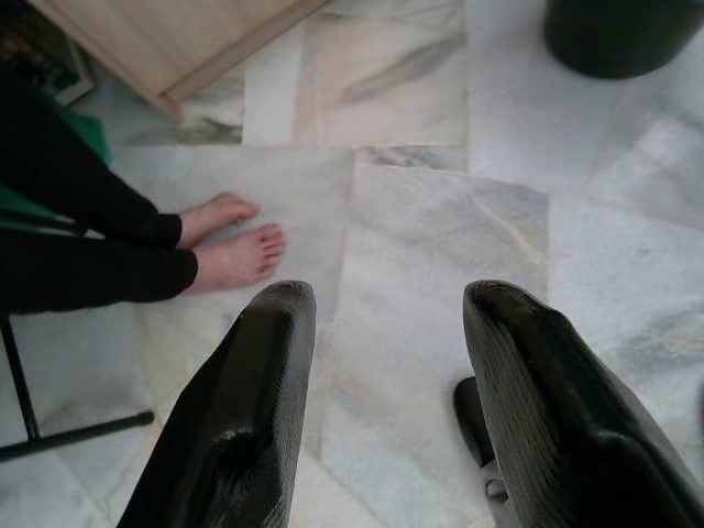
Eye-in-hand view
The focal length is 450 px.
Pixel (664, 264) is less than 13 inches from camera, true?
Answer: nope
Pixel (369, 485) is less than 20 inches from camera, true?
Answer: nope
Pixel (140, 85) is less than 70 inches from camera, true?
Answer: yep
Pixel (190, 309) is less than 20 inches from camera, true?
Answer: nope
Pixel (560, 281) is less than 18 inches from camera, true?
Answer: nope
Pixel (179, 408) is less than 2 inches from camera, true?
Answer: nope
